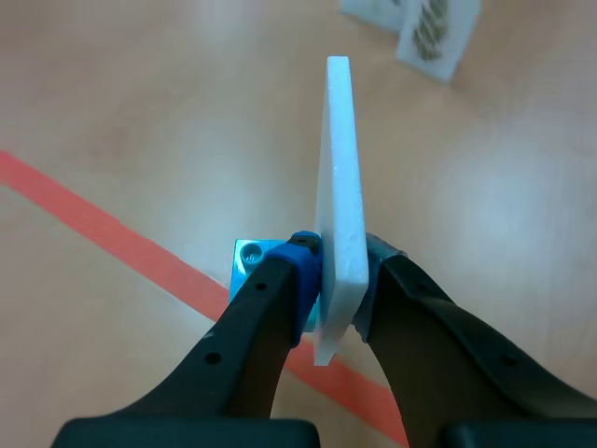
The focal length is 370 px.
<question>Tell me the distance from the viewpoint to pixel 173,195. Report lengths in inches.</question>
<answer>Close to 9.6 inches.</answer>
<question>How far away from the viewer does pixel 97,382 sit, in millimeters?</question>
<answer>Its depth is about 183 millimeters.</answer>
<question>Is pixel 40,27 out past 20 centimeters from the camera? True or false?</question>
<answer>true</answer>
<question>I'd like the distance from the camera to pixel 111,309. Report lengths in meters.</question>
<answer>Estimated at 0.202 meters.</answer>
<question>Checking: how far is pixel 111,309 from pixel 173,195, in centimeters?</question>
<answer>Approximately 8.1 centimeters.</answer>
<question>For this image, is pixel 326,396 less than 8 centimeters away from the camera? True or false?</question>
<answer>false</answer>
